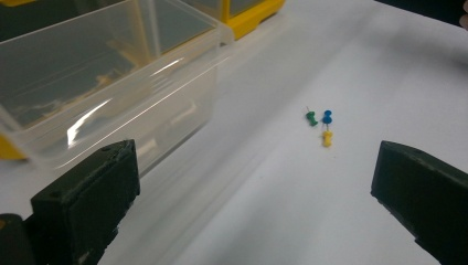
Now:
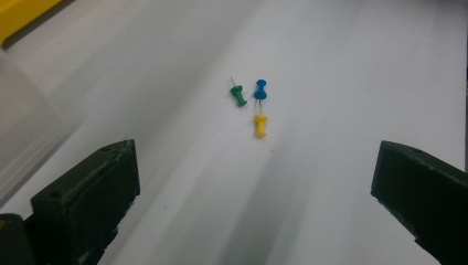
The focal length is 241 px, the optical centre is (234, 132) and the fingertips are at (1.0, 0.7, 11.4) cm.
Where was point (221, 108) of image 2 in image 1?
[298, 126]
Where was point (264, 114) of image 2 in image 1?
[330, 131]
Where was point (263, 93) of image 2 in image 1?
[329, 119]
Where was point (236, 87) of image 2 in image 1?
[310, 112]
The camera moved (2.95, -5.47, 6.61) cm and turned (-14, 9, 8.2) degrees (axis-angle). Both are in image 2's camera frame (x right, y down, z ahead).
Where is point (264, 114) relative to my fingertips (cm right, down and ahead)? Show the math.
Match in image 1: (330, 131)
Lens distortion: small
Without the rotation = (330, 131) rotated by (14, -9, -8.2) degrees = (286, 61)
Disparity in y = 61 - 114 = -53 px
Pixels from centre = 61 - 132 = -71 px
Depth = (focal length · move down - pixels from centre · move ahead) / disparity = (241 · (-5.47) - (-71) · 6.61) / (-53) = (-1318.27 - (-469.31)) / (-53) = -848.96 / (-53) = 16.0 cm
Right of the camera = (x - centre x) · depth / focal length = (264 - 234) · 16.0 / 241 = 2.0 cm
Down from the camera = (y - centre y) · depth / focal length = (114 - 132) · 16.0 / 241 = -1.2 cm
Offset = (right, down, depth) - fingertips = (2.0, -1.2, 16.0) - (1.0, 0.7, 11.4) = (1.0, -1.9, 4.6) cm
Is that point where the fingertips would close? no
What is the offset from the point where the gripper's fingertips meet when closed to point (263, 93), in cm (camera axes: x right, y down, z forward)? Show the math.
Match in image 1: (329, 119)
Lens distortion: small
Without the rotation = (329, 119) rotated by (14, -9, -8.2) degrees = (284, 49)
Disparity in y = 49 - 93 = -44 px
Pixels from centre = 49 - 132 = -83 px
Depth = (focal length · move down - pixels from centre · move ahead) / disparity = (241 · (-5.47) - (-83) · 6.61) / (-44) = (-1318.27 - (-548.63)) / (-44) = -769.64 / (-44) = 17.5 cm
Right of the camera = (x - centre x) · depth / focal length = (263 - 234) · 17.5 / 241 = 2.1 cm
Down from the camera = (y - centre y) · depth / focal length = (93 - 132) · 17.5 / 241 = -2.8 cm
Offset = (right, down, depth) - fingertips = (2.1, -2.8, 17.5) - (1.0, 0.7, 11.4) = (1.1, -3.5, 6.1) cm
Is that point where the fingertips would close? no
